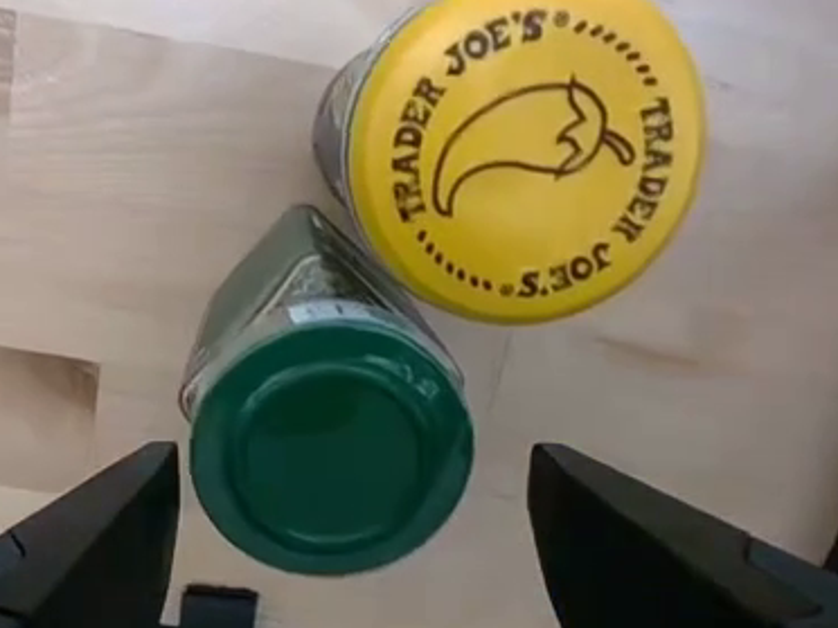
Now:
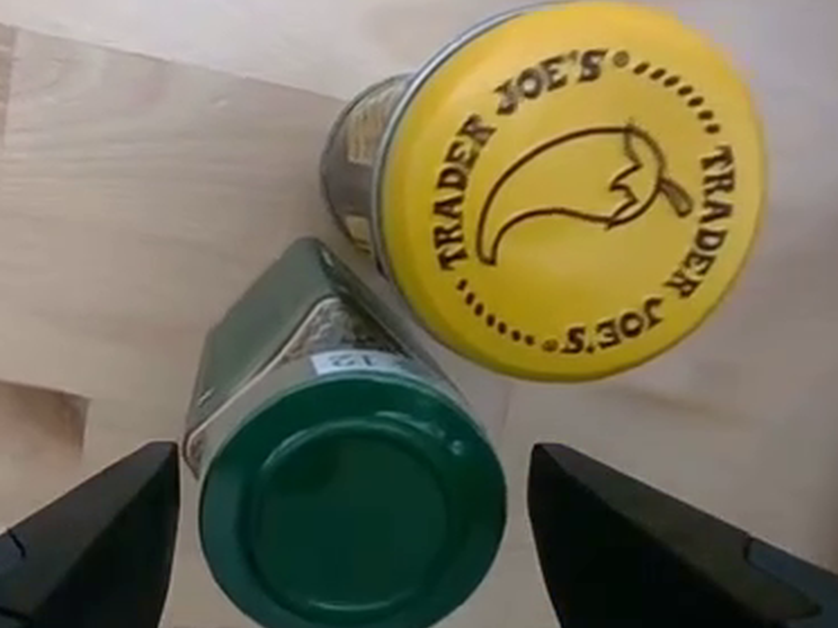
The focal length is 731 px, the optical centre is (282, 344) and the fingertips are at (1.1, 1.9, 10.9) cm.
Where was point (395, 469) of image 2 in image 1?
[367, 408]
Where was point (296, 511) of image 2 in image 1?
[278, 449]
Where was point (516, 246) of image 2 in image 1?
[471, 198]
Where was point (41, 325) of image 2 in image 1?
[52, 296]
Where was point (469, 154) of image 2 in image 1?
[423, 113]
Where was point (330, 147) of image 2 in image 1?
[320, 115]
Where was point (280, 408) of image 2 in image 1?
[259, 355]
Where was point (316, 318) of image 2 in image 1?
[298, 275]
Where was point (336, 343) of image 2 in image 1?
[315, 296]
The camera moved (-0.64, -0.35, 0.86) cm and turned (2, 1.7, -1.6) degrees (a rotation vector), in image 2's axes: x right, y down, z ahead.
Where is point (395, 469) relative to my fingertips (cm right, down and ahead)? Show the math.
Match in image 1: (367, 408)
Lens distortion: small
Without the rotation = (367, 408) rotated by (-2, -1.7, 1.6) degrees = (343, 436)
Disparity in x = 343 − 395 = -52 px
Pixels from centre = 343 − 282 = 61 px
Depth = (focal length × move right − pixels from centre × move ahead) ÷ disparity = (731 × (-0.64) − 61 × 0.86) ÷ (-52) = (-467.84 − 52.46) ÷ (-52) = -520.3 ÷ (-52) = 10.0 cm
Right of the camera = (x − centre x) × depth ÷ focal length = (395 − 282) × 10.0 ÷ 731 = 1.5 cm
Down from the camera = (y − centre y) × depth ÷ focal length = (469 − 344) × 10.0 ÷ 731 = 1.7 cm
Offset = (right, down, depth) − fingertips = (1.5, 1.7, 10.0) − (1.1, 1.9, 10.9) = (0.4, -0.2, -0.9) cm
Between the fingers? yes
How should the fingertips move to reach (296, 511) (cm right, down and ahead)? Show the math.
Match in image 1: (278, 449)
Lens distortion: small
Without the rotation = (278, 449) rotated by (-2, -1.7, 1.6) degrees = (253, 475)
Disparity in x = 253 − 296 = -43 px
Pixels from centre = 253 − 282 = -29 px
Depth = (focal length × move right − pixels from centre × move ahead) ÷ disparity = (731 × (-0.64) − (-29) × 0.86) ÷ (-43) = (-467.84 − (-24.94)) ÷ (-43) = -442.9 ÷ (-43) = 10.3 cm
Right of the camera = (x − centre x) × depth ÷ focal length = (296 − 282) × 10.3 ÷ 731 = 0.2 cm
Down from the camera = (y − centre y) × depth ÷ focal length = (511 − 344) × 10.3 ÷ 731 = 2.4 cm
Offset = (right, down, depth) − fingertips = (0.2, 2.4, 10.3) − (1.1, 1.9, 10.9) = (-0.9, 0.5, -0.6) cm
Between the fingers? yes
